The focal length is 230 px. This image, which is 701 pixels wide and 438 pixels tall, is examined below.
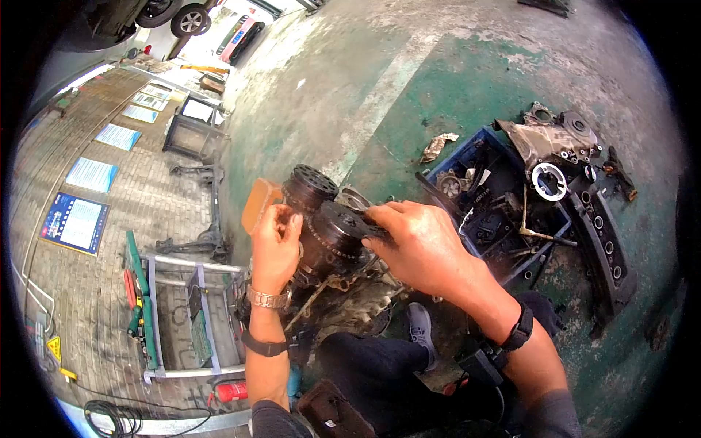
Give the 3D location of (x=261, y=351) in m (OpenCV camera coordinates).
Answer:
(-0.133, 0.187, 0.273)

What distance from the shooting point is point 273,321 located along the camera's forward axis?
28.4 centimetres

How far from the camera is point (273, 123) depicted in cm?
174.9

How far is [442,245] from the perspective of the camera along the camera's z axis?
7.88 inches

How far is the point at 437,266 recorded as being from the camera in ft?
0.641

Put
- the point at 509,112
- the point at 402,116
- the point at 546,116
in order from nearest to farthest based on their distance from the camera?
the point at 546,116 < the point at 509,112 < the point at 402,116

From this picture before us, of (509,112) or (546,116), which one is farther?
(509,112)

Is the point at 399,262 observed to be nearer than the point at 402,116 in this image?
Yes

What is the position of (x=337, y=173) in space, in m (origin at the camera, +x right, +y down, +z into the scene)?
(-0.073, -0.261, 1.142)

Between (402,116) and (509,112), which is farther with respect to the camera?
(402,116)

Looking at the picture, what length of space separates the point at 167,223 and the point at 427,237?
2200mm

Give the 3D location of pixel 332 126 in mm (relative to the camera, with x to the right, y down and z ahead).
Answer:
(-112, -578, 1238)

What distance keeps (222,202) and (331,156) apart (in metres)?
1.597

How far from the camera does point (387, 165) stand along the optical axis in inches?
37.33

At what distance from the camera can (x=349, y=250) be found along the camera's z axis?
296 millimetres

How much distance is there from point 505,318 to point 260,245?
0.299 metres

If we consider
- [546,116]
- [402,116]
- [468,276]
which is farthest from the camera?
[402,116]

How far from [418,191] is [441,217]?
63.3 centimetres

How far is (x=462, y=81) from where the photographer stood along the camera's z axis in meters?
0.785

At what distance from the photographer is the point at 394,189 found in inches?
35.34

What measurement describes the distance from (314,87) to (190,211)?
1726 mm

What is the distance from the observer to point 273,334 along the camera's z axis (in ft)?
0.923

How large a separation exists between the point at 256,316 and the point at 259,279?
0.058 meters
